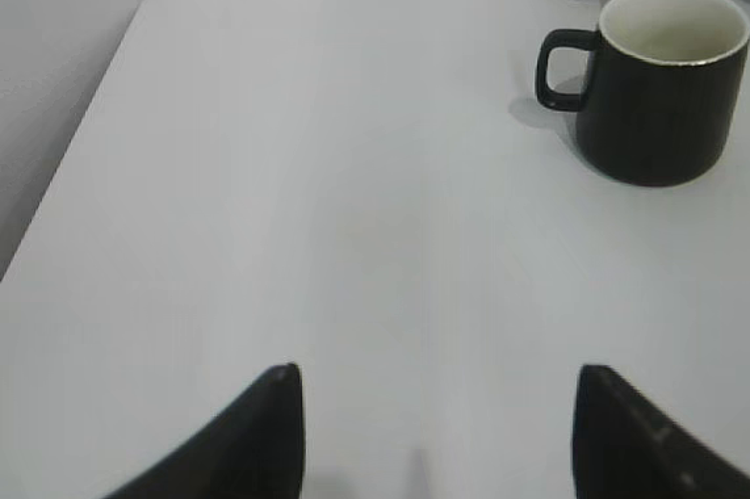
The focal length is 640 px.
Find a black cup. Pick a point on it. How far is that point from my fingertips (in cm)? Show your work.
Where the fingertips would meet: at (435, 429), depth ≈ 12.0 cm
Black cup: at (654, 105), depth ≈ 35.1 cm
Ahead = object depth - fingertip depth = 35.1 - 12.0 = 23.1 cm
Right of the fingertips ≈ 12.4 cm
Down from the fingertips ≈ -10.7 cm
Distance = √(ahead² + right² + down²) = √(23.1² + 12.4² + (-10.7)²) = 28.3 cm
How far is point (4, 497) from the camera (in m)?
0.29
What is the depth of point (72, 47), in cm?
50.1
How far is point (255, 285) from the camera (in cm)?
36.2
